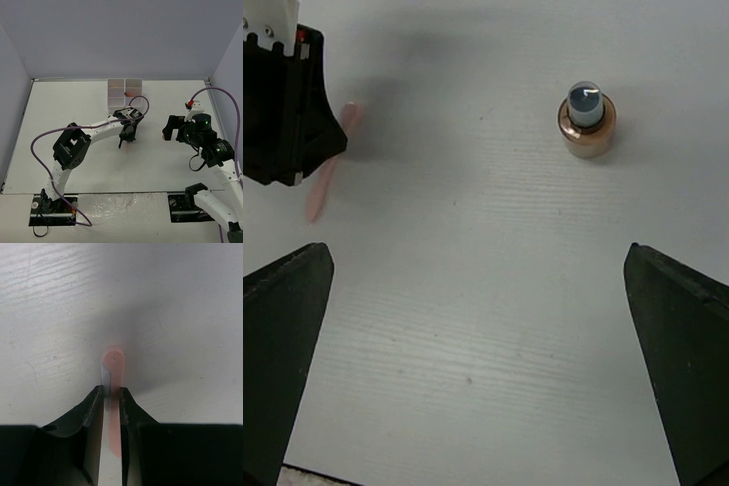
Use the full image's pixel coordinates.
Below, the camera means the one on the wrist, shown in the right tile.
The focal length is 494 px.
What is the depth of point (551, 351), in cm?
35.0
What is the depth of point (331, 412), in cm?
38.4
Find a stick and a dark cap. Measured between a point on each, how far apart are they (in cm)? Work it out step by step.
Stick: pixel (319, 195), depth ≈ 40.5 cm
Dark cap: pixel (586, 123), depth ≈ 28.7 cm
Difference in the image plane ≈ 19.8 cm
Depth difference = 40.5 - 28.7 = 11.8 cm
Total distance = sqrt(difference in the image plane^2 + depth difference^2) = sqrt(19.8^2 + 11.8^2) = 23.0 cm
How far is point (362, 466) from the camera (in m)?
0.374
